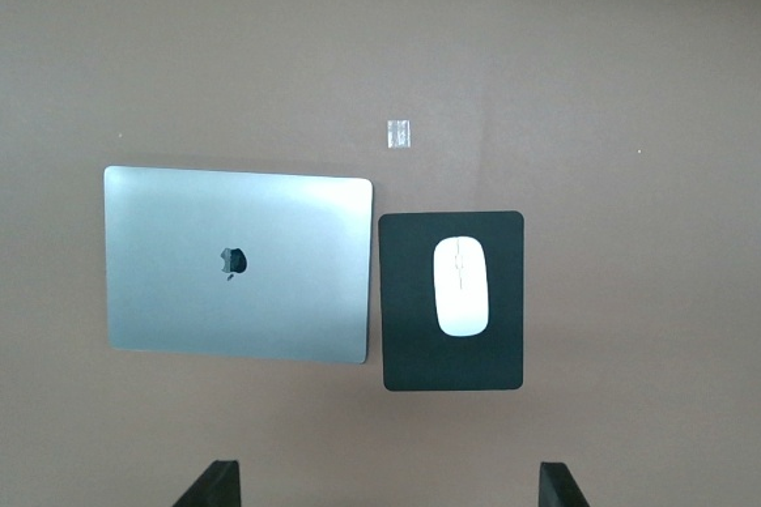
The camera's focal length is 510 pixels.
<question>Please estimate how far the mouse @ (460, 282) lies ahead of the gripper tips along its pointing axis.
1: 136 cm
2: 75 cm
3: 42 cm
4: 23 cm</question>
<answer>3</answer>
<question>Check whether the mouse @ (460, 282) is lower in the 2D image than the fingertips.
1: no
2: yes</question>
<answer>1</answer>
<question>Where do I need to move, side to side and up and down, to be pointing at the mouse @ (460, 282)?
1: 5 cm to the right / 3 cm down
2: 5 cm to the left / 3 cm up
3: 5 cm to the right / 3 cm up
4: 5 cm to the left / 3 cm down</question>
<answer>3</answer>
